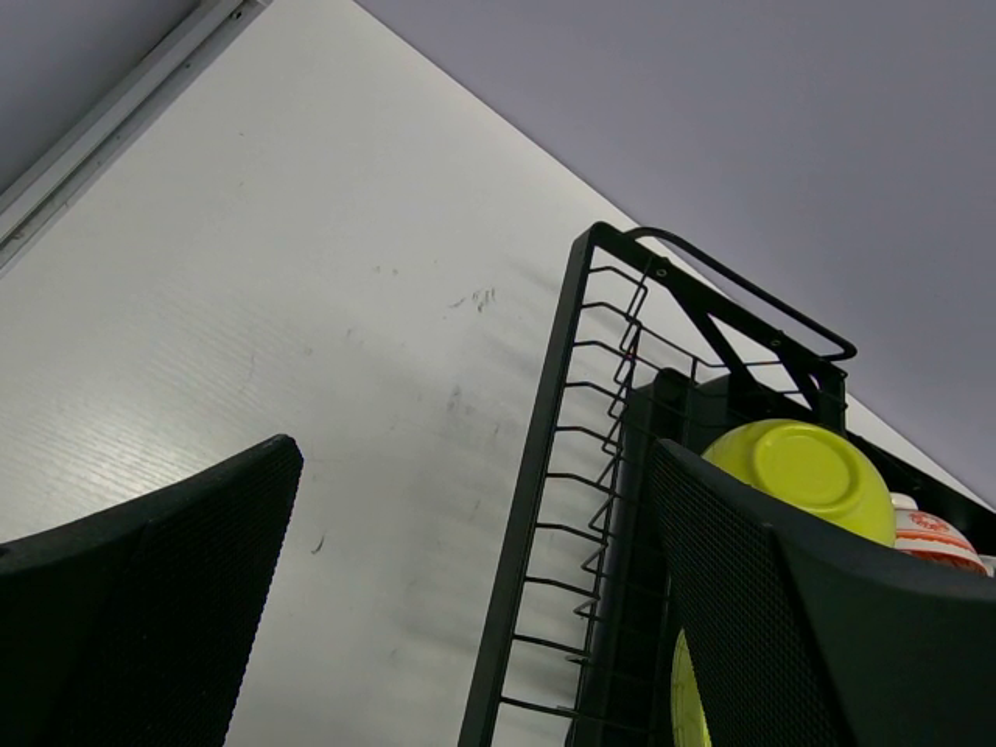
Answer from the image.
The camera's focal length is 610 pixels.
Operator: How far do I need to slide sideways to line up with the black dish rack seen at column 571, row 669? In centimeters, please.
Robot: 5.8 cm right
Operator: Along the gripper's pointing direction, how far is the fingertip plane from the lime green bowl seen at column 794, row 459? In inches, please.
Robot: 3.3 in
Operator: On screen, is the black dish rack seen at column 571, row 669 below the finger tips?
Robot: yes
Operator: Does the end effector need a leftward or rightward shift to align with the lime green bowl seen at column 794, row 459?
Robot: right
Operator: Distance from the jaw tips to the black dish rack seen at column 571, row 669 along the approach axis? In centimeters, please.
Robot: 3.1 cm
